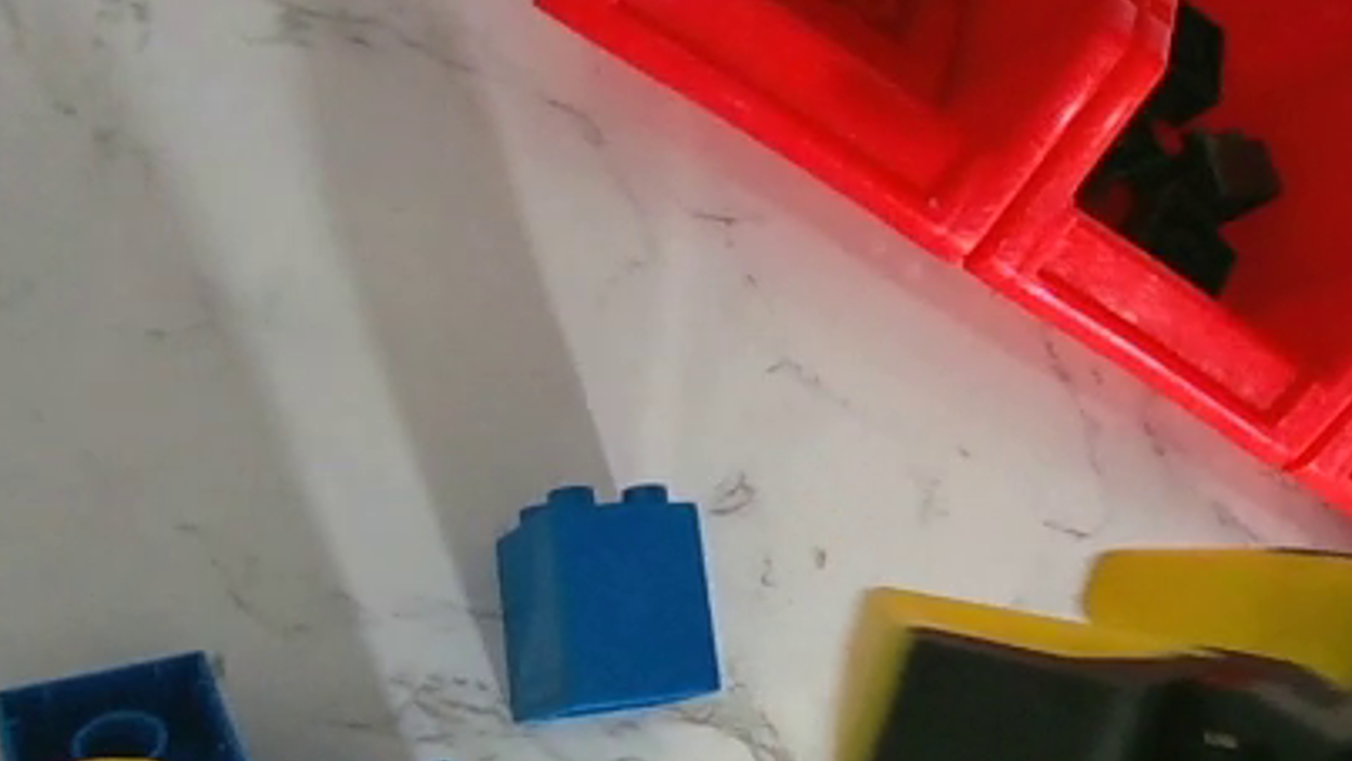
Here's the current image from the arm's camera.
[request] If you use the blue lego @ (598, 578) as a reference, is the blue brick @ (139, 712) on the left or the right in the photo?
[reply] left
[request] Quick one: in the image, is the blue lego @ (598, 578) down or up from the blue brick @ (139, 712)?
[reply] up
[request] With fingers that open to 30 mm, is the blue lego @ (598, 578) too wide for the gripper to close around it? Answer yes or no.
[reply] Yes
